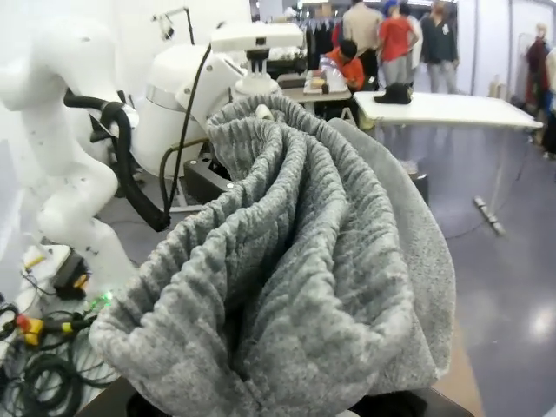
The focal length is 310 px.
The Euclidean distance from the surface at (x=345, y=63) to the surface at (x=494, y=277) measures 2.55 m.
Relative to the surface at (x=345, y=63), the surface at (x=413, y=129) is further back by 0.67 m.
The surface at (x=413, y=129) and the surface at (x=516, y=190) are 1.74 m apart.
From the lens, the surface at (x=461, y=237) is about 1.90 m away.
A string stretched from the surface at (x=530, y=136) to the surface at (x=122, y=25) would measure 5.31 m.
